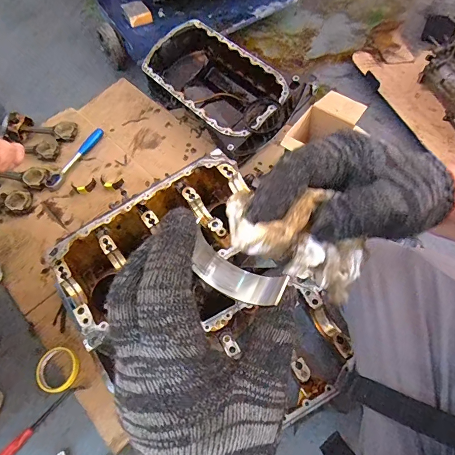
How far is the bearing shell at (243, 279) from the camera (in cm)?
22.1
